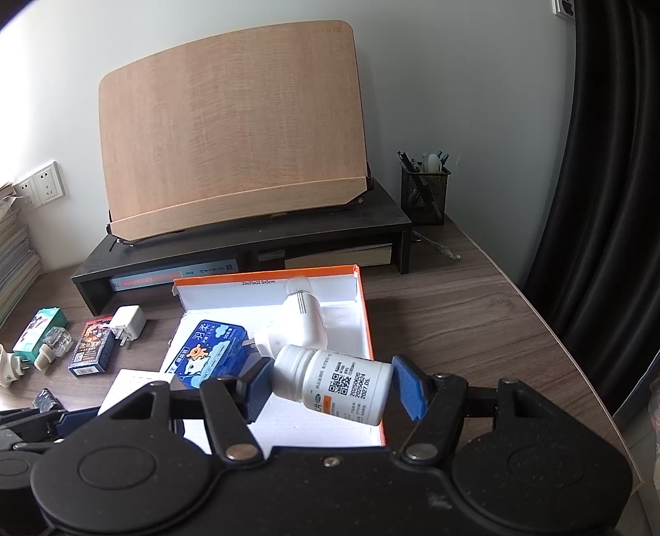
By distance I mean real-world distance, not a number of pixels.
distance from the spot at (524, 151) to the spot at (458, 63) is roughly 25 centimeters
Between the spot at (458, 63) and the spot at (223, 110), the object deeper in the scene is the spot at (458, 63).
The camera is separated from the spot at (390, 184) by 56 centimeters.
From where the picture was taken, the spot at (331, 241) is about 40 centimeters away.
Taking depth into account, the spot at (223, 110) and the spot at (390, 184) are 34 centimeters apart.
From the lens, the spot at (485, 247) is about 67 centimeters away.
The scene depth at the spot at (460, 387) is 8 centimeters.
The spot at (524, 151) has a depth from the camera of 54 centimeters.
